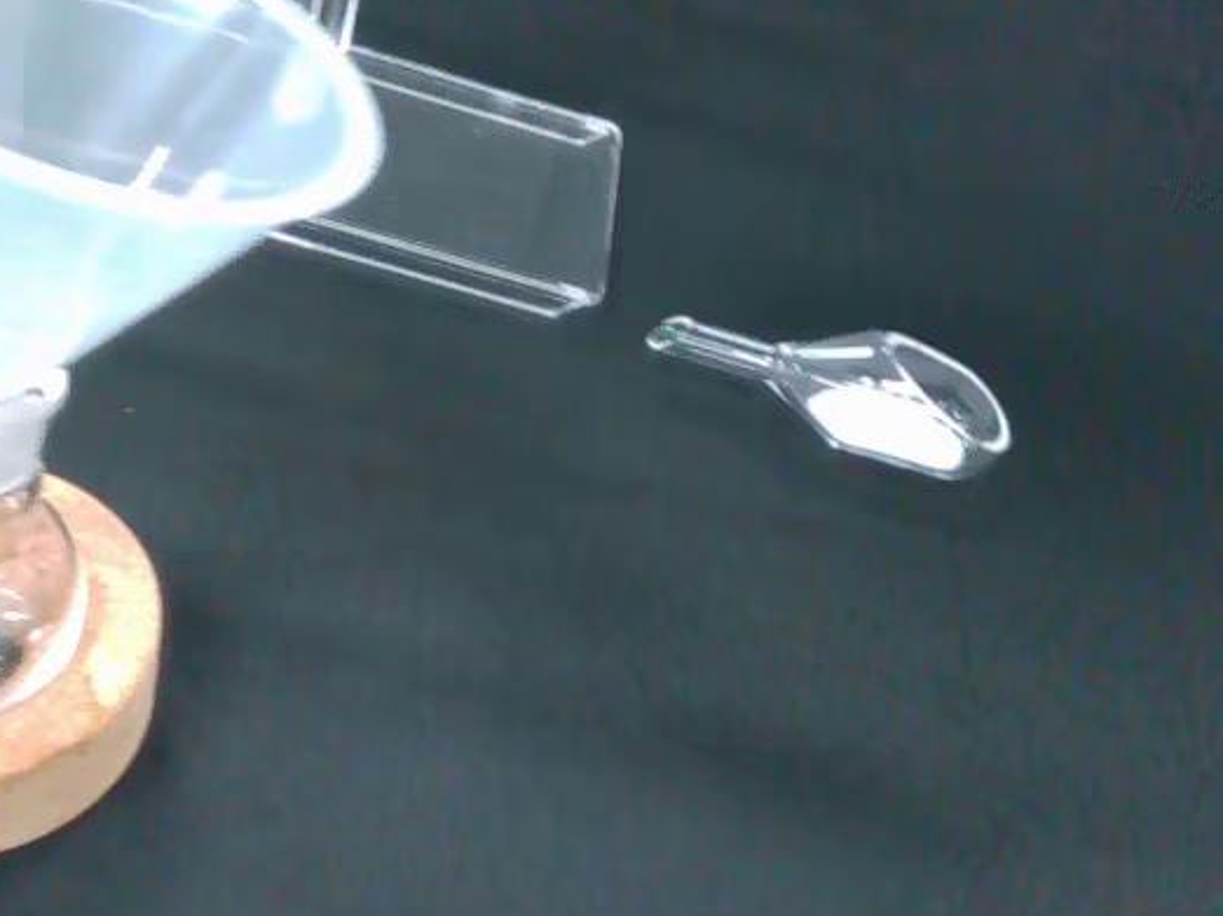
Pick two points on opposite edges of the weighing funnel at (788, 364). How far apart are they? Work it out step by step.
Real size ≈ 10.6 cm
Endpoints: (662, 322), (1011, 439)
Size in the image = sqrt((1011 - 662)^2 + (439 - 322)^2) = 368 px
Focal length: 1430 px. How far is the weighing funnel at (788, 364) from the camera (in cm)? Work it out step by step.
Depth = focal length * real size / size in the image = 1430 * 10.6 / 368 = 41.2 cm
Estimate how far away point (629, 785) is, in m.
0.325
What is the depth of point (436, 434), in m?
0.380
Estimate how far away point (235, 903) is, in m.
0.284
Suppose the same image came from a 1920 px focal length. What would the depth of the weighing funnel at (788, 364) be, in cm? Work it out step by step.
Depth = focal length * real size / size in the image = 1920 * 10.6 / 368 = 55.3 cm
